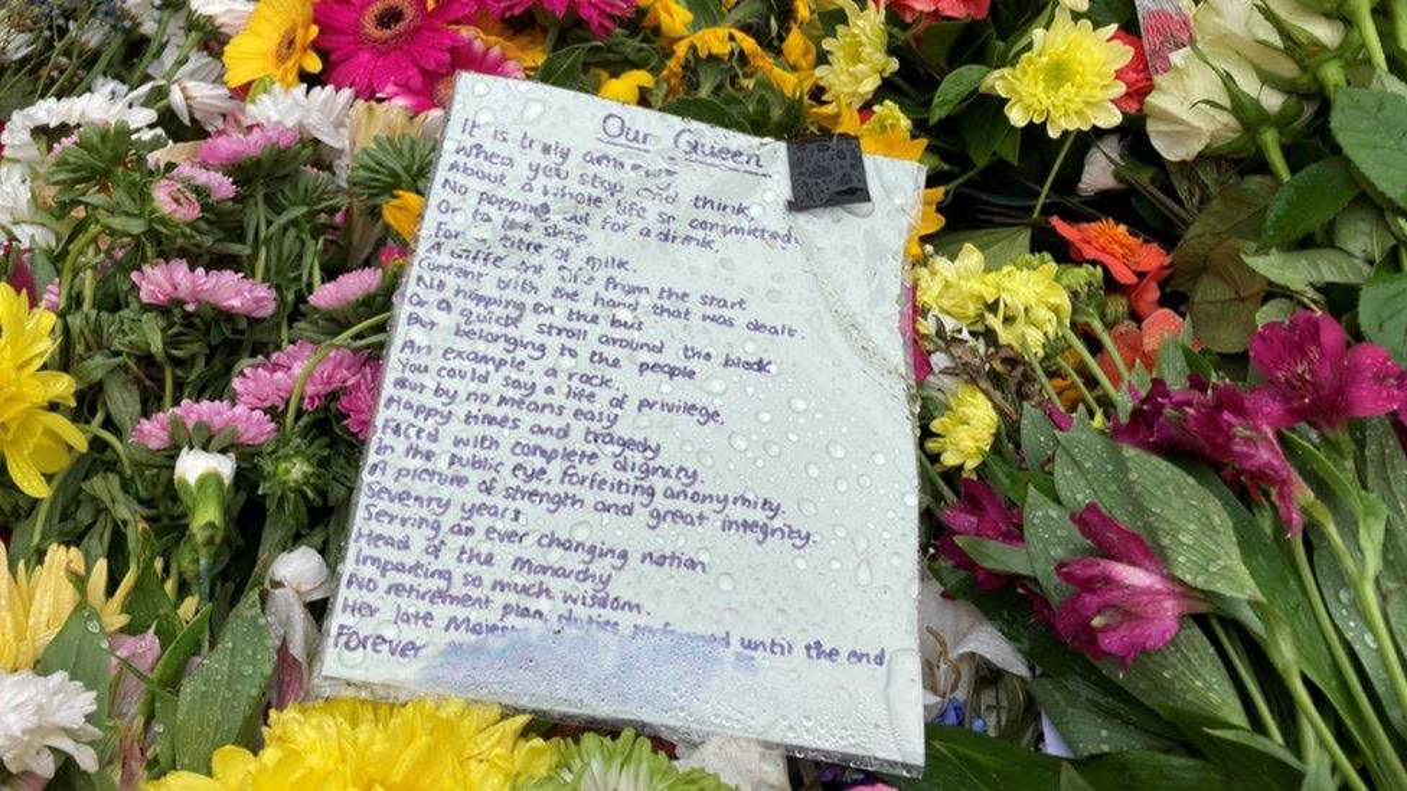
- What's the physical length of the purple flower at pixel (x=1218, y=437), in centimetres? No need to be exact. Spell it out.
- Five centimetres.
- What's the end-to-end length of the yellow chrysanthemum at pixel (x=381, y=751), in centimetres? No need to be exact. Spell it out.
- Eleven centimetres.
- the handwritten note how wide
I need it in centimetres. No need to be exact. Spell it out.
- Eighteen centimetres.
